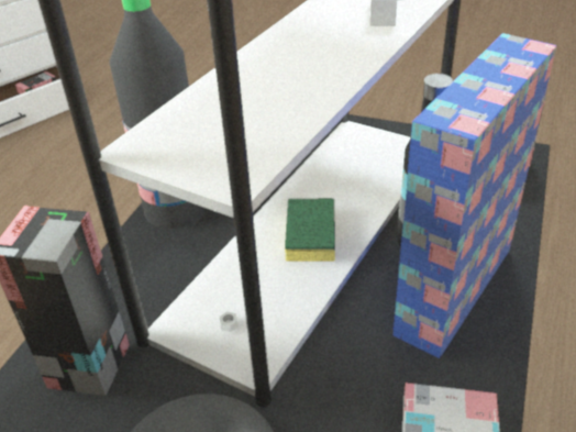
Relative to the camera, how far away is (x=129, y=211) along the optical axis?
6.528 feet

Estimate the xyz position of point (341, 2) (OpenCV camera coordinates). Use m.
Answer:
(0.068, -0.270, 0.818)

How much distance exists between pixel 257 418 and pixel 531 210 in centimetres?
48.0

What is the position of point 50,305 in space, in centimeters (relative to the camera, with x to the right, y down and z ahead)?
(-21.8, 8.1, 60.0)

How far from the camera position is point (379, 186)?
3.012 feet

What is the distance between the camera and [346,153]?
98.4 cm

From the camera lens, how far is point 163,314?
751mm

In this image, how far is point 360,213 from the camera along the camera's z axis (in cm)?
87.4

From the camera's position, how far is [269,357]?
69.9 cm

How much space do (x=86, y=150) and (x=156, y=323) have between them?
0.840 ft

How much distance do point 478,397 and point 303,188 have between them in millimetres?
394

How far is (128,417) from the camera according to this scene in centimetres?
66.4

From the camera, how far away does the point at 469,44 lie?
2.763m
